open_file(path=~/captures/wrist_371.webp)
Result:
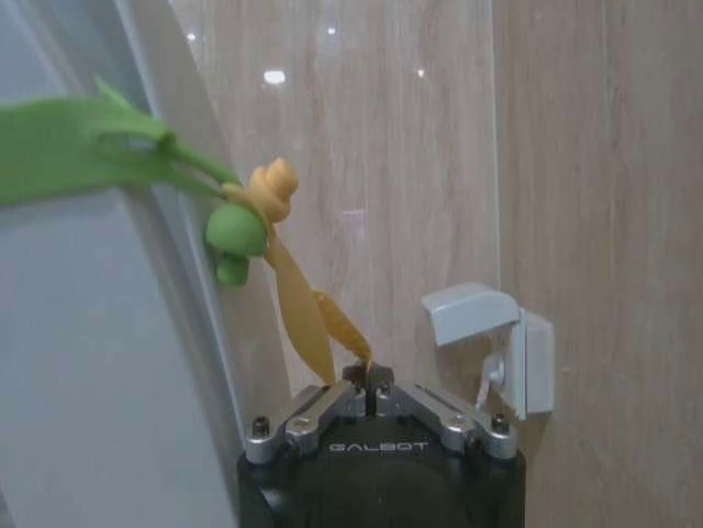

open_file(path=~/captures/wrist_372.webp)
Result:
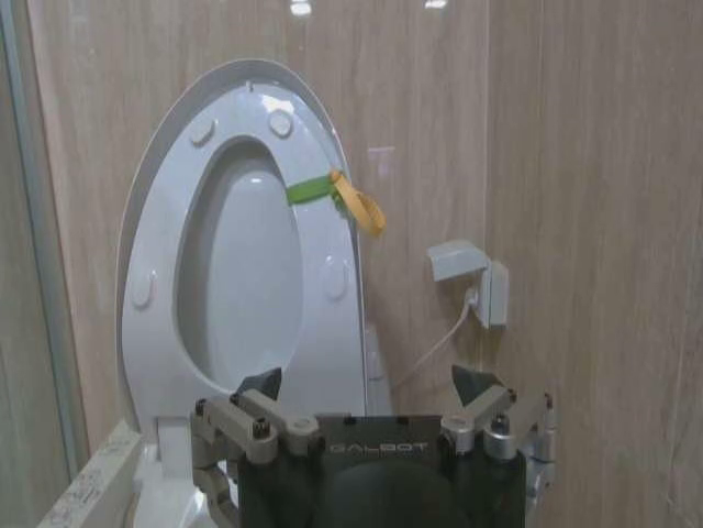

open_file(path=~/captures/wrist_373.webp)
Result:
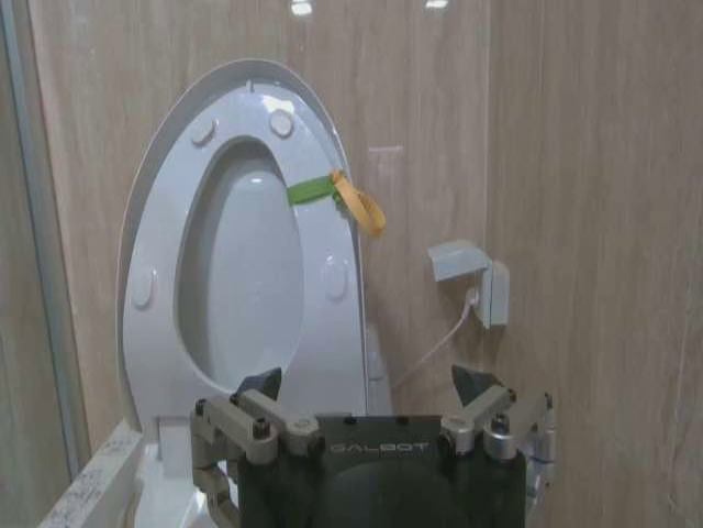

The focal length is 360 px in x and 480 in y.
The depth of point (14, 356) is 814 mm.
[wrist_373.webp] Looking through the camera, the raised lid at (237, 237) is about 593 mm away.
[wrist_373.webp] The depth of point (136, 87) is 828 mm.
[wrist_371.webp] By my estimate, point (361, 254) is 528 mm from the camera.
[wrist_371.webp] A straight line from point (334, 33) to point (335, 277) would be 265 mm long.
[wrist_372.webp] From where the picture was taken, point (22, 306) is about 828 mm away.
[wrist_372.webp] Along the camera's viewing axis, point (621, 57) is 393 mm out.
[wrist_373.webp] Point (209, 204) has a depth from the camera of 576 mm.
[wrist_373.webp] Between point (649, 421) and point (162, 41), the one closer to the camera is point (649, 421).
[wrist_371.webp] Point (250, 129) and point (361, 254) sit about 213 mm from each other.
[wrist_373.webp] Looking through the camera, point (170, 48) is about 814 mm away.
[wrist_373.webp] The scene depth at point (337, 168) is 532 mm.
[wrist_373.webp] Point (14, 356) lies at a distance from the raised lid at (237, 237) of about 665 mm.
